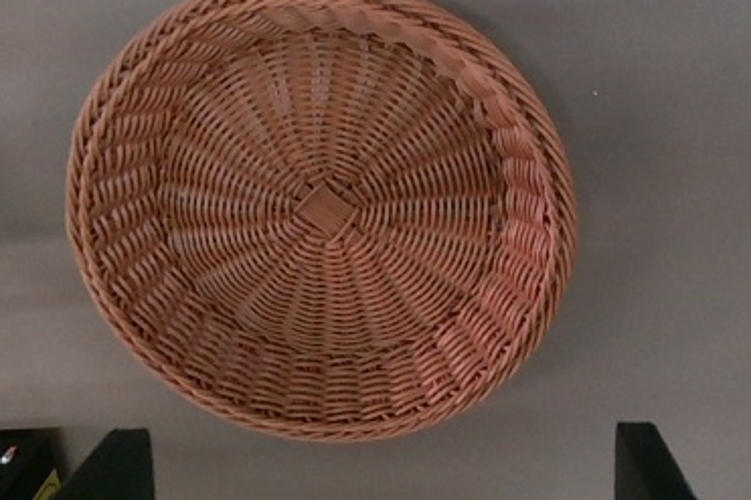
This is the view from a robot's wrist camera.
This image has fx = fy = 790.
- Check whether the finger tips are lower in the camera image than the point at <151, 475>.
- no
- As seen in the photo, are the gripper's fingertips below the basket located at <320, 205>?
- yes
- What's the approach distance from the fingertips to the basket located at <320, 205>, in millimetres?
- 334 millimetres
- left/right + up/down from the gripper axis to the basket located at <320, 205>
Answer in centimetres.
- 6.0 centimetres to the left / 3.9 centimetres down
